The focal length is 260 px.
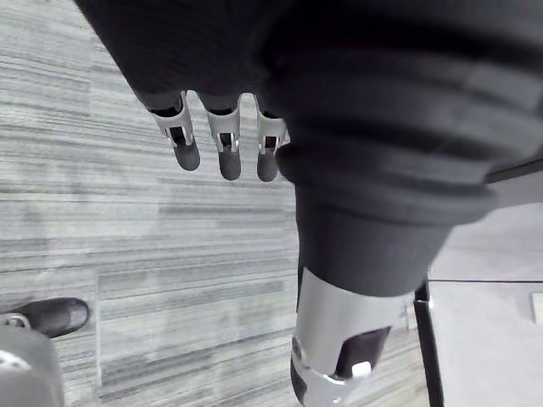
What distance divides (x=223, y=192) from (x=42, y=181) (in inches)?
14.04

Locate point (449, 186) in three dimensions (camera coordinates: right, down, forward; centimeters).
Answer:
(3.8, -0.6, 5.7)

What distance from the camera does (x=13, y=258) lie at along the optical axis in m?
0.46

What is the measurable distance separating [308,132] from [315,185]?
0.01 meters

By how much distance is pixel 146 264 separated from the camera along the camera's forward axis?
0.56m

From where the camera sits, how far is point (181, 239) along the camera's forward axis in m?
0.60

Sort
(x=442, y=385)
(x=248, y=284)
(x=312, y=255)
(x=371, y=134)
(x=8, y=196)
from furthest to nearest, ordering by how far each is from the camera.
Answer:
(x=442, y=385)
(x=248, y=284)
(x=8, y=196)
(x=312, y=255)
(x=371, y=134)

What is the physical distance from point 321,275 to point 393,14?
0.06 m

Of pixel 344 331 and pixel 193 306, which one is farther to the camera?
pixel 193 306

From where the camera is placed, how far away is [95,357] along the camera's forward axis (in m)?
0.50

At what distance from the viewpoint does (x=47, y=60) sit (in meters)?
0.53

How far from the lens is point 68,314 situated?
48.1 centimetres

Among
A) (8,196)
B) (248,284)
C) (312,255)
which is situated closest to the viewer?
(312,255)

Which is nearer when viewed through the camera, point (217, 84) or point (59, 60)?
point (217, 84)

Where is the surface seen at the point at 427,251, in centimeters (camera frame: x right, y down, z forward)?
(4.0, 1.1, 6.9)

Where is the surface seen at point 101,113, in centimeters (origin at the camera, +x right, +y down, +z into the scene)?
(-39.1, -21.7, 56.5)

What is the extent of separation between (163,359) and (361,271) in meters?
0.63

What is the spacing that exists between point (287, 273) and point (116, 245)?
42.2cm

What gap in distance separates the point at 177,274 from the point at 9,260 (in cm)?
28.9

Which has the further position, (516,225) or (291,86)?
(516,225)

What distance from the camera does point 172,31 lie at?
0.211 feet

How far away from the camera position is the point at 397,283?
0.237 feet

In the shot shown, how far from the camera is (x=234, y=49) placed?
64mm
